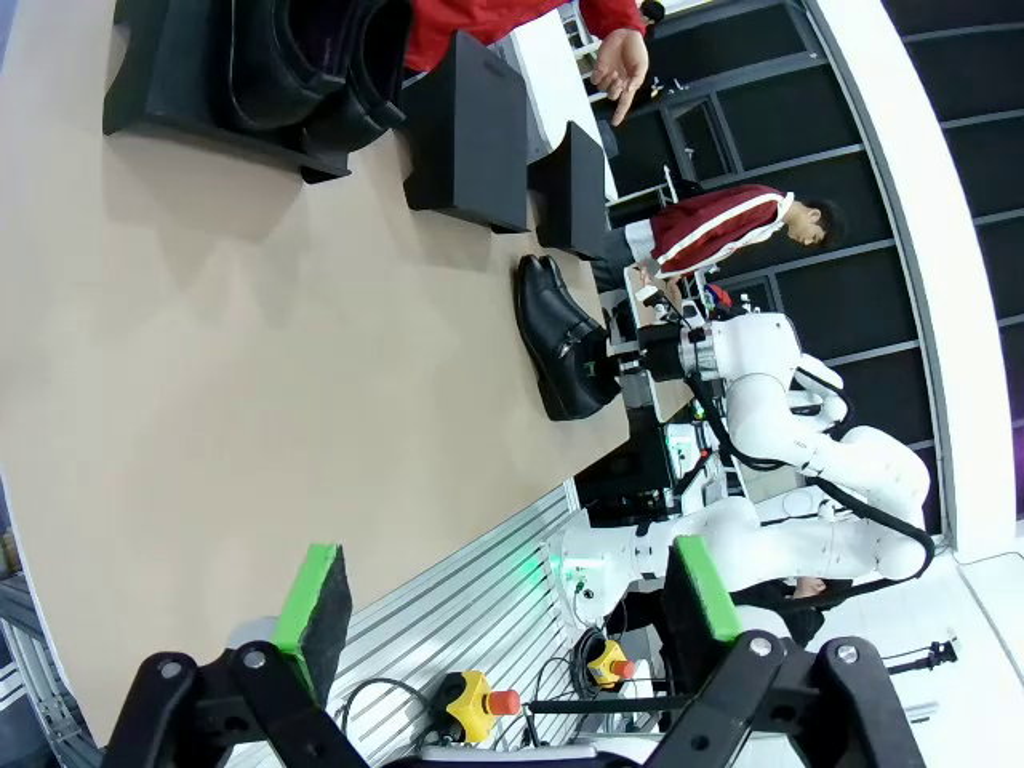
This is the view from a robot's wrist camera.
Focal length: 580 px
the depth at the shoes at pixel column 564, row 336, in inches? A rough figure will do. 35 in
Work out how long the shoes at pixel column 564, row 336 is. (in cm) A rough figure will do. 27 cm
